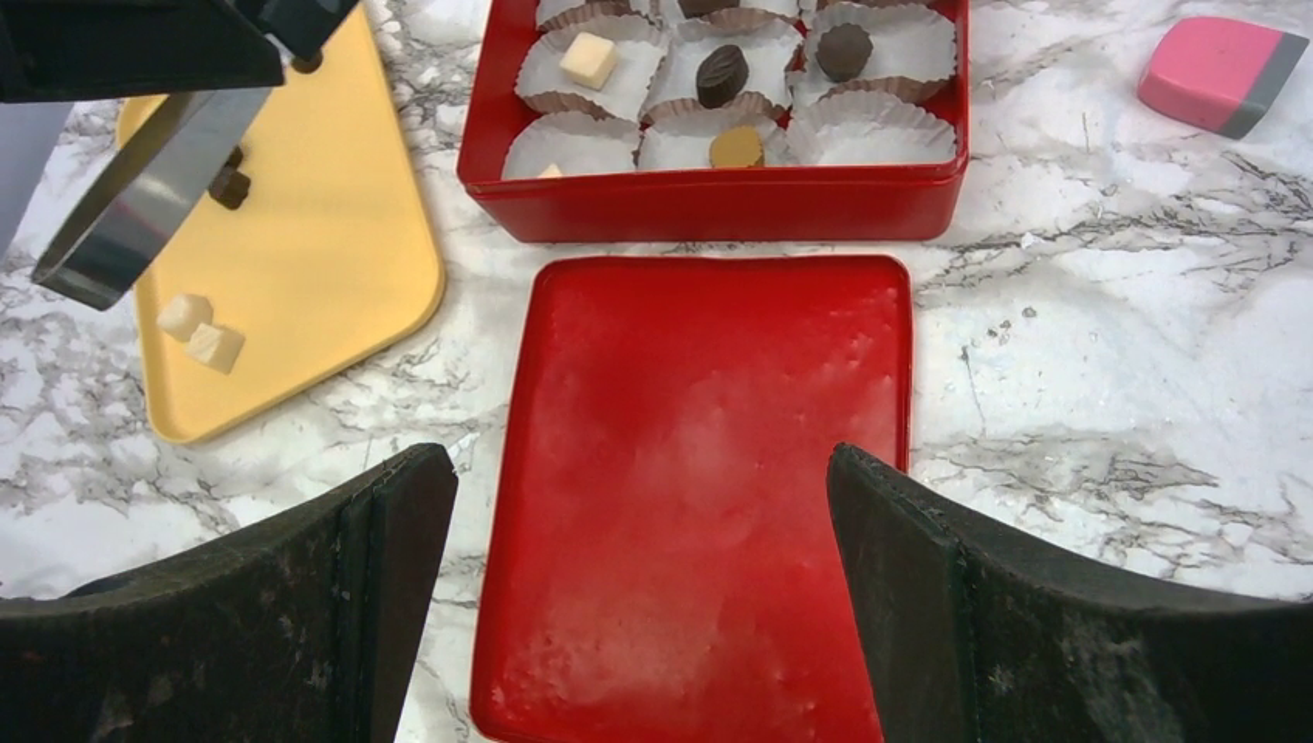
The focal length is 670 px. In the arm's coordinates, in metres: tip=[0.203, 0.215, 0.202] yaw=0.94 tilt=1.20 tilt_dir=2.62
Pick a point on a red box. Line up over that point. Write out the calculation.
Red box: at (872, 202)
Going straight down, the gripper lands at: (763, 532)
Offset right in the picture ≈ 0.065 m
Offset up in the picture ≈ 0.142 m
Picture right, in the arm's axes = (cos(yaw), sin(yaw)) = (cos(0.94), sin(0.94)) = (0.590, 0.808)
Picture up, in the arm's axes = (-sin(yaw), cos(yaw)) = (-0.808, 0.590)
Move = offset right × picture right + offset up × picture up = 0.065 × (0.590, 0.808) + 0.142 × (-0.808, 0.590) = (-0.076, 0.136) m
Goal = tip + move = (0.203, 0.215) + (-0.076, 0.136) = (0.127, 0.351) m
Length of the move = √((-0.076)² + 0.136²) = 0.156 m
Lined up before the move (within 0.02 m)? 0.156 ≥ 0.02, so no
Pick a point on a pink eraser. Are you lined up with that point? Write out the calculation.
Pink eraser: at (1223, 61)
Going straight down, the gripper lands at: (763, 532)
Offset right in the picture ≈ 0.224 m
Offset up in the picture ≈ 0.198 m
Picture right, in the arm's axes = (cos(yaw), sin(yaw)) = (cos(0.94), sin(0.94)) = (0.590, 0.808)
Picture up, in the arm's axes = (-sin(yaw), cos(yaw)) = (-0.808, 0.590)
Move = offset right × picture right + offset up × picture up = 0.224 × (0.590, 0.808) + 0.198 × (-0.808, 0.590) = (-0.028, 0.298) m
Goal = tip + move = (0.203, 0.215) + (-0.028, 0.298) = (0.175, 0.513) m
Length of the move = √((-0.028)² + 0.298²) = 0.299 m
Lined up (within 0.02 m)? 0.299 ≥ 0.02, so no
